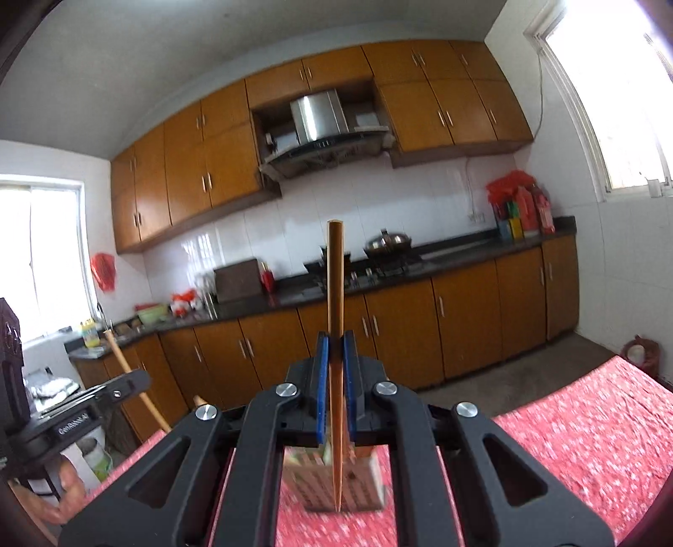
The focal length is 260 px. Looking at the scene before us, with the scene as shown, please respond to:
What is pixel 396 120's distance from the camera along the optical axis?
4.690 ft

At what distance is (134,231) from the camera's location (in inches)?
67.26

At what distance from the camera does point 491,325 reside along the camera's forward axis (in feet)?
4.35

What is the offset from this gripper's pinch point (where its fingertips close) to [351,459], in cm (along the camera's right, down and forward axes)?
(1.6, 17.3, 10.8)

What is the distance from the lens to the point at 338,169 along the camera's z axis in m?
1.86

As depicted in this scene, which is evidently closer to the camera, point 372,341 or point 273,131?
point 372,341

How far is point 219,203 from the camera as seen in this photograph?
160.1cm

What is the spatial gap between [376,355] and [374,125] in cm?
167.9

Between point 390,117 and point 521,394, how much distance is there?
184.7 cm

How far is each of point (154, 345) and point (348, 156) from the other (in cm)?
195.4

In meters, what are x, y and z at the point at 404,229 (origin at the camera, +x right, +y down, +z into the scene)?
(0.507, -0.326, 1.863)

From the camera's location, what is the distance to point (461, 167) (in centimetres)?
175.8

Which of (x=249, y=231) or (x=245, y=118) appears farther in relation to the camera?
(x=249, y=231)

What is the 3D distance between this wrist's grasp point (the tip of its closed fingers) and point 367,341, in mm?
1331

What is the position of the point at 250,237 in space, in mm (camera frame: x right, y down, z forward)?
(-680, -291, 1990)

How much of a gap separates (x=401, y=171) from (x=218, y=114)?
1451mm

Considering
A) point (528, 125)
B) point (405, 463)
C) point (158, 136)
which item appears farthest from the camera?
point (158, 136)

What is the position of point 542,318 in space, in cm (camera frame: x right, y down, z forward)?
(135.1, 29.3, 128.0)

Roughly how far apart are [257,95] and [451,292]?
1.84 meters

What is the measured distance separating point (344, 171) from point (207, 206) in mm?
1031

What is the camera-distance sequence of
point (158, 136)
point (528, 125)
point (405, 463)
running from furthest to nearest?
1. point (158, 136)
2. point (528, 125)
3. point (405, 463)

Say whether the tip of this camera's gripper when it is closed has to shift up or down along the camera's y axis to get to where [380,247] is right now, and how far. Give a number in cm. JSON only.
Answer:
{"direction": "up", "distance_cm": 19.0}

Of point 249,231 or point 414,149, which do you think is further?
point 249,231

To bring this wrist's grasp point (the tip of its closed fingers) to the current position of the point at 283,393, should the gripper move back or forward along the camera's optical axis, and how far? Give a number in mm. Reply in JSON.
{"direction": "back", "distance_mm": 53}

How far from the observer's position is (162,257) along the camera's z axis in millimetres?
2119

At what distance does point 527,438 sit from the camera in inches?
11.14

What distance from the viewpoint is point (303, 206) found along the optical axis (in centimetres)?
192.0
